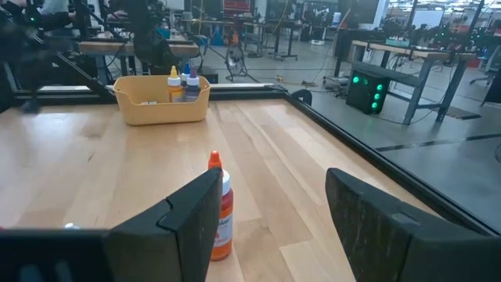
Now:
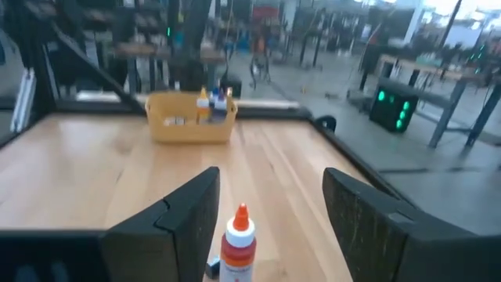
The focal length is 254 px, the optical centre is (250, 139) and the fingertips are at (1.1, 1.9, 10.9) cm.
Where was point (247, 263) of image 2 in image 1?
[226, 214]
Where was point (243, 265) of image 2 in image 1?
[220, 216]
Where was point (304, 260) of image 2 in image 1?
[287, 216]
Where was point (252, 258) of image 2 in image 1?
[230, 210]
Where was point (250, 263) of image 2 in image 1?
[228, 215]
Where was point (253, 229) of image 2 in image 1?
[228, 178]
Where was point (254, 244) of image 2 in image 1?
[231, 195]
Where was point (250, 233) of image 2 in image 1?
[226, 180]
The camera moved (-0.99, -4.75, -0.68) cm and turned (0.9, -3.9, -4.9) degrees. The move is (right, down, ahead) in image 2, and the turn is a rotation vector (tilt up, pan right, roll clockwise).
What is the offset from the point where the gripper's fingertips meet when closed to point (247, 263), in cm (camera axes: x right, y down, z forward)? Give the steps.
Same point in image 1: (226, 214)
Lens distortion: small
With the camera's turn undone = (226, 214) rotated by (-0.9, 3.9, 4.9) degrees = (237, 216)
Shift in y = 216 − 263 = -47 px
Pixels from centre = 216 − 139 = 77 px
Depth = (focal length × move down − pixels from centre × move ahead) ÷ shift = (254 × (-4.75) − 77 × (-0.68)) ÷ (-47) = (-1206.5 − (-52.36)) ÷ (-47) = -1154.14 ÷ (-47) = 24.6 cm
Right of the camera = (x − centre x) × depth ÷ focal length = (247 − 250) × 24.6 ÷ 254 = -0.3 cm
Down from the camera = (y − centre y) × depth ÷ focal length = (263 − 139) × 24.6 ÷ 254 = 12.0 cm
From the fingertips = (right, down, depth) − fingertips = (-0.3, 12.0, 24.6) − (1.1, 1.9, 10.9) = (-1.4, 10.1, 13.7) cm
Between the fingers? no
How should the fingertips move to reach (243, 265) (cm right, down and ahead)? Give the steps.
Same point in image 1: (220, 216)
Lens distortion: small
With the camera's turn undone = (220, 216) rotated by (-0.9, 3.9, 4.9) degrees = (231, 218)
Shift in y = 218 − 265 = -47 px
Pixels from centre = 218 − 139 = 79 px
Depth = (focal length × move down − pixels from centre × move ahead) ÷ shift = (254 × (-4.75) − 79 × (-0.68)) ÷ (-47) = (-1206.5 − (-53.72)) ÷ (-47) = -1152.78 ÷ (-47) = 24.5 cm
Right of the camera = (x − centre x) × depth ÷ focal length = (243 − 250) × 24.5 ÷ 254 = -0.7 cm
Down from the camera = (y − centre y) × depth ÷ focal length = (265 − 139) × 24.5 ÷ 254 = 12.2 cm
From the fingertips = (right, down, depth) − fingertips = (-0.7, 12.2, 24.5) − (1.1, 1.9, 10.9) = (-1.8, 10.3, 13.6) cm
Between the fingers? no
